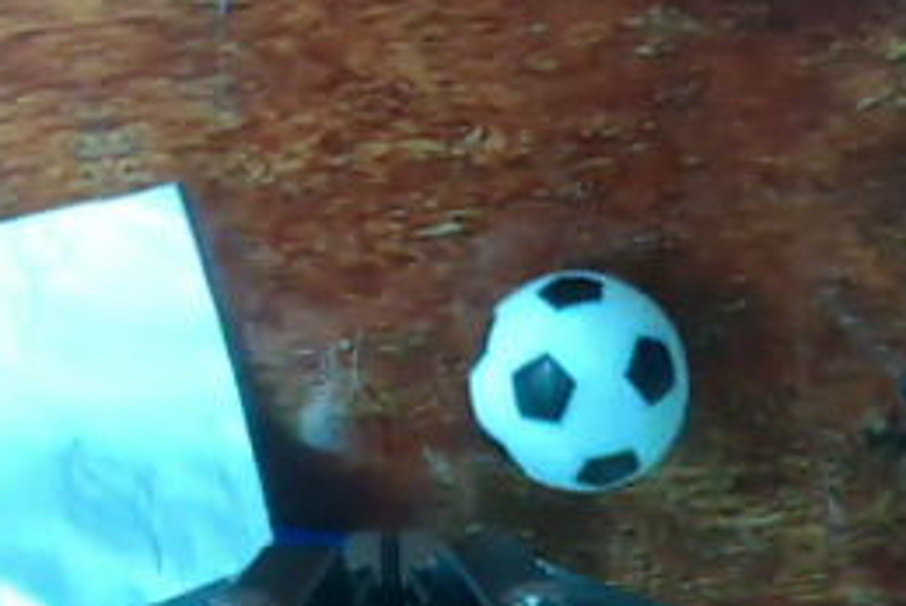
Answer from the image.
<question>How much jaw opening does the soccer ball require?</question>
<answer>It measures about 3.5 cm.</answer>
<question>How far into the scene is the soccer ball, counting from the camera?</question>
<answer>About 24.8 cm.</answer>
